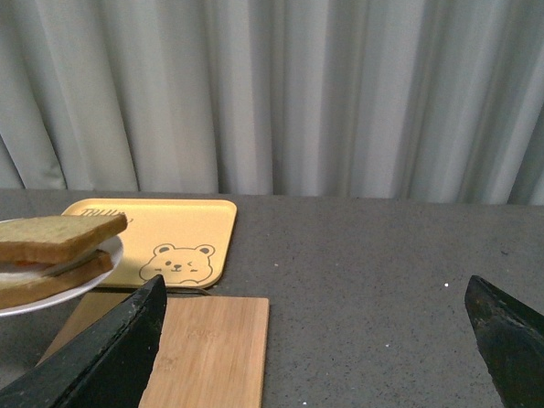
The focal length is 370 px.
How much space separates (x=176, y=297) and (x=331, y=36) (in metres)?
0.465

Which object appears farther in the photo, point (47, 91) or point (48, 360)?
point (47, 91)

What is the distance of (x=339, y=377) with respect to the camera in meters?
0.382

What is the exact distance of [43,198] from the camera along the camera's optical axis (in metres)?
0.721

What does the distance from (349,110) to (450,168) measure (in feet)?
0.722

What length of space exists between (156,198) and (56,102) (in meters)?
0.245

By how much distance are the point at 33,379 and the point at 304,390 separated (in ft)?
1.156

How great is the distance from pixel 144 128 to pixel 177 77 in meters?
0.127

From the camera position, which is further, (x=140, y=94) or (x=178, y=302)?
(x=140, y=94)

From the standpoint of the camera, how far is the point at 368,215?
66.8cm

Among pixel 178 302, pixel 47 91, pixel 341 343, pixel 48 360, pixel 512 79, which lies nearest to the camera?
pixel 48 360

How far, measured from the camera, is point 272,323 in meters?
0.445

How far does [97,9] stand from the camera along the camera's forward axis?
576 mm

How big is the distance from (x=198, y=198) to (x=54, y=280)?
0.399 meters

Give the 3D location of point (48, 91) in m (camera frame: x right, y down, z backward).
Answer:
(-0.402, -0.201, -0.654)

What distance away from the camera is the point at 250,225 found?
25.21 inches

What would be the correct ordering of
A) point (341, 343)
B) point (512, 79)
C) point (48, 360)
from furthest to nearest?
point (512, 79)
point (341, 343)
point (48, 360)

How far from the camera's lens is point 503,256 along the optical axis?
1.817ft

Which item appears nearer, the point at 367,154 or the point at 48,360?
the point at 48,360

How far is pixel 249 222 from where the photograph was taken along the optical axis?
650 mm

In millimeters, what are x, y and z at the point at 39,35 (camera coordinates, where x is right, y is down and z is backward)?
(-381, -277, -597)

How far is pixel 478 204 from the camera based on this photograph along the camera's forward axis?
2.290ft

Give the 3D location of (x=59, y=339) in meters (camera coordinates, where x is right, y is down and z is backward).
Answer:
(-0.242, 0.155, -0.416)
